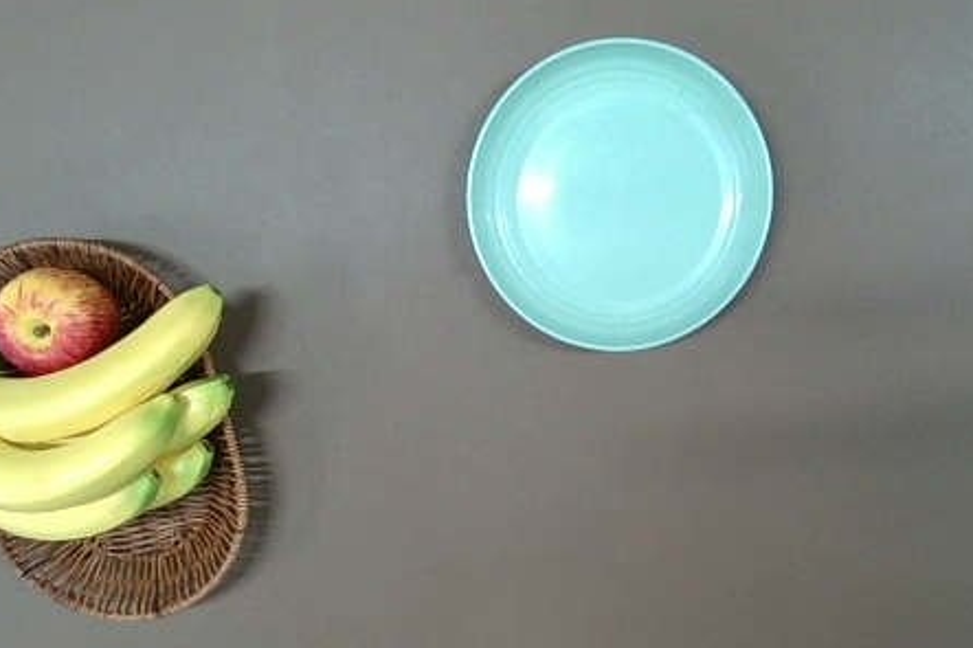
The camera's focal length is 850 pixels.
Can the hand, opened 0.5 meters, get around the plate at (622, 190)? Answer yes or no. yes
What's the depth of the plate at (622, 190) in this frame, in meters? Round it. about 0.57 meters
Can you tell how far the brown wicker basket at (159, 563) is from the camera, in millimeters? about 641 millimeters
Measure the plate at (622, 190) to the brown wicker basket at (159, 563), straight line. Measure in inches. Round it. about 17 inches
